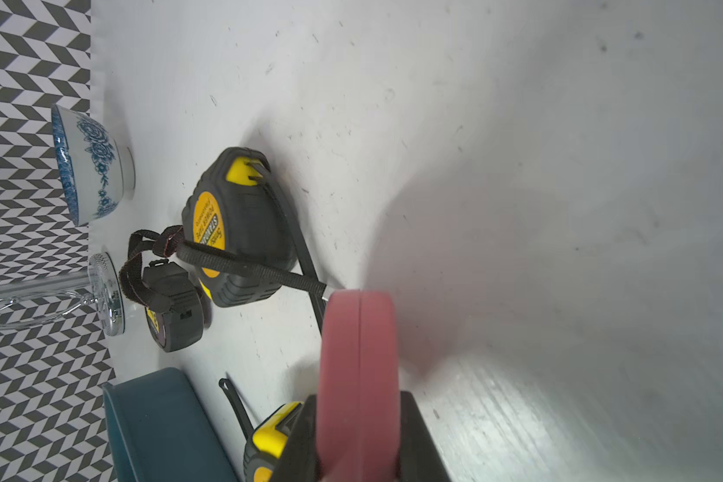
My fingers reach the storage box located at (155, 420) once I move 6.7 inches left, 6.6 inches down and 4.0 inches forward.
